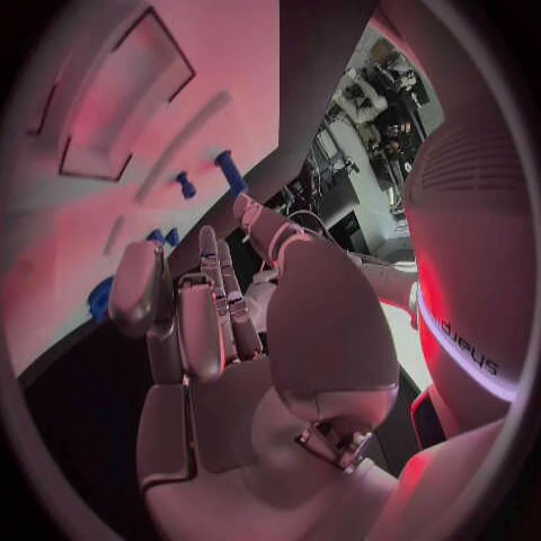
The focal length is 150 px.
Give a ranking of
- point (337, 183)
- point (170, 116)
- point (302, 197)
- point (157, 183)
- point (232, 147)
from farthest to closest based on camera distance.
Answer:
point (337, 183) → point (302, 197) → point (232, 147) → point (157, 183) → point (170, 116)

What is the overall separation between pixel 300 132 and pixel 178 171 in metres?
0.235

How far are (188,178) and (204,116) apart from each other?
0.063 m

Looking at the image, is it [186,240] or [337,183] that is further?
[337,183]

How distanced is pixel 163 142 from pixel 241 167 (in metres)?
0.147

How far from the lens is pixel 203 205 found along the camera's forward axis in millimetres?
229

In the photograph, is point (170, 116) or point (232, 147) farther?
point (232, 147)

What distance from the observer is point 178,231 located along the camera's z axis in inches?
9.13

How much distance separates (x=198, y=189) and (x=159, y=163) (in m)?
0.083

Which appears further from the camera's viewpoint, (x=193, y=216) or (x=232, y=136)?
(x=193, y=216)

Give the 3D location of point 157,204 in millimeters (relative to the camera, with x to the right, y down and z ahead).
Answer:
(-116, -55, 130)

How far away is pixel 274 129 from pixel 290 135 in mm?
68

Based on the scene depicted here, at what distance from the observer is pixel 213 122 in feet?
0.328

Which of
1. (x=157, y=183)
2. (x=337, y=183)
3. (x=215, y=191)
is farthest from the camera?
(x=337, y=183)

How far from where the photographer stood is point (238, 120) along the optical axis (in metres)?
0.120

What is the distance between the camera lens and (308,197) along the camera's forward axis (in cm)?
67.9

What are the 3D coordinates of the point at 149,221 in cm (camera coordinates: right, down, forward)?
(-13.5, -4.4, 13.9)

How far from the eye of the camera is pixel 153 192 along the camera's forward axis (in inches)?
4.40

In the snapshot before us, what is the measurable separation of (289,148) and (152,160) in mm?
272

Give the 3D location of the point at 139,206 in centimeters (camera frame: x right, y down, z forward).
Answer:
(-12.3, -4.8, 11.0)

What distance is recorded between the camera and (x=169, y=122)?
7.0 cm

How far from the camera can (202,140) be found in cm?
10.8

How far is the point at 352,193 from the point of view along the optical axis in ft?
4.350
